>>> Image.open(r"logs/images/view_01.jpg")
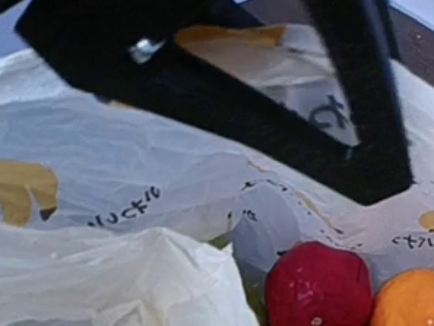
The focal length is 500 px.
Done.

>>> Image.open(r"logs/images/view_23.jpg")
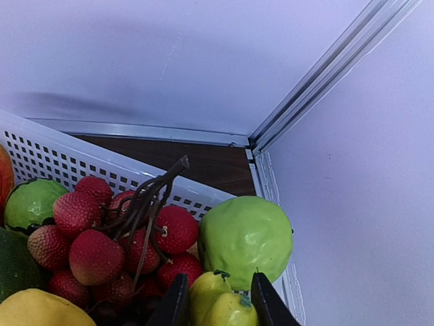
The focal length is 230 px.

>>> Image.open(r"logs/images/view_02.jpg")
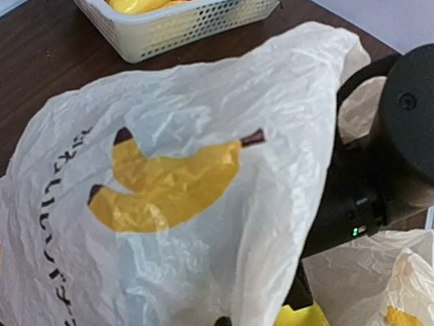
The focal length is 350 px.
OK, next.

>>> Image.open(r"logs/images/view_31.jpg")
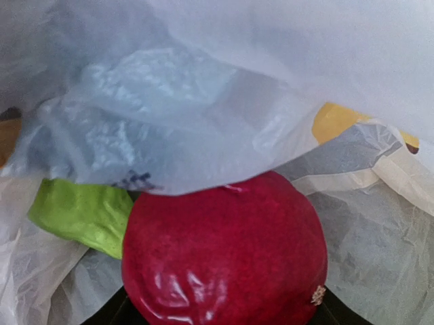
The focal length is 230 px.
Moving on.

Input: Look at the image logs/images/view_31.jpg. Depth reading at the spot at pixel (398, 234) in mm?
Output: 105 millimeters
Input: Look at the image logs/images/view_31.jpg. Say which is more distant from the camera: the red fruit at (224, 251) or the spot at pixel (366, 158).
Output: the spot at pixel (366, 158)
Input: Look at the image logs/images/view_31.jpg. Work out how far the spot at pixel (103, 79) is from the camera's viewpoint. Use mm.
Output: 48 millimeters
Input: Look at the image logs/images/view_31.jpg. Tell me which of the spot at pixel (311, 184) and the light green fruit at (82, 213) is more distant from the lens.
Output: the spot at pixel (311, 184)
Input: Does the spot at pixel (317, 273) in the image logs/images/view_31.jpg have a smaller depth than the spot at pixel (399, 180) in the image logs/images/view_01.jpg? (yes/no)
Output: yes
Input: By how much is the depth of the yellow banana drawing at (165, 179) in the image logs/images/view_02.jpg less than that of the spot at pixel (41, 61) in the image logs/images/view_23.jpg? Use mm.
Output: 96 millimeters
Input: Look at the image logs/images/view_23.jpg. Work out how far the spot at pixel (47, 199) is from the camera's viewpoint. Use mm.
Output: 162 millimeters
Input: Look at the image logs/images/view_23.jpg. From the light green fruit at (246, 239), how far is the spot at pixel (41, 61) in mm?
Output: 294 millimeters
